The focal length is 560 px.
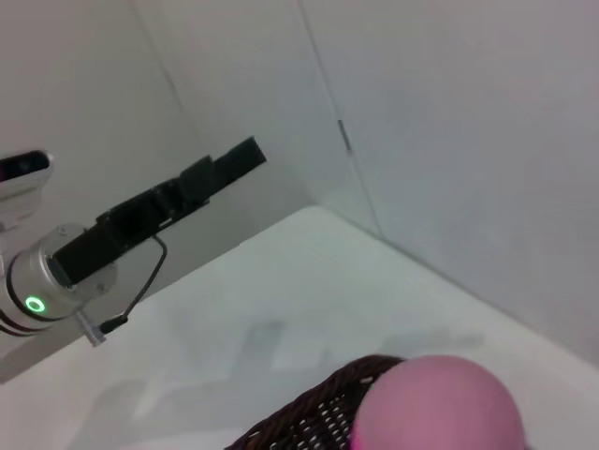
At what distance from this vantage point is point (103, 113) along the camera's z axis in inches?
39.73

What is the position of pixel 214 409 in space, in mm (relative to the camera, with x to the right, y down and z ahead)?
(-87, 174, 543)

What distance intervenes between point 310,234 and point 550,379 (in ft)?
1.250

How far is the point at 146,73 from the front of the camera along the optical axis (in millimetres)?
1032

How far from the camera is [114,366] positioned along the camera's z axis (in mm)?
666

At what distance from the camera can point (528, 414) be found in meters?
0.413

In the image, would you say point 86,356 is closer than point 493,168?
No

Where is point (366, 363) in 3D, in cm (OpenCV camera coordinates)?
(5.2, 11.8, 48.9)

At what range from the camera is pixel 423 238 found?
22.69 inches

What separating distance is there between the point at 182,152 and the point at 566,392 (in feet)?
2.825

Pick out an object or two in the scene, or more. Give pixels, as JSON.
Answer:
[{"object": "peach", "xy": [440, 404]}]

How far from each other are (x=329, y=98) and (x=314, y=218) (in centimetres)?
23.5

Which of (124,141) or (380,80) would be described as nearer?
(380,80)

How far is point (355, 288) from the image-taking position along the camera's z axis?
618 mm

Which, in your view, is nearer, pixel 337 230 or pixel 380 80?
pixel 380 80

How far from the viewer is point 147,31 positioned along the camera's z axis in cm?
100.2

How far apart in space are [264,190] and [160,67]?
0.306 meters

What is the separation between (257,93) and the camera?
74.6cm
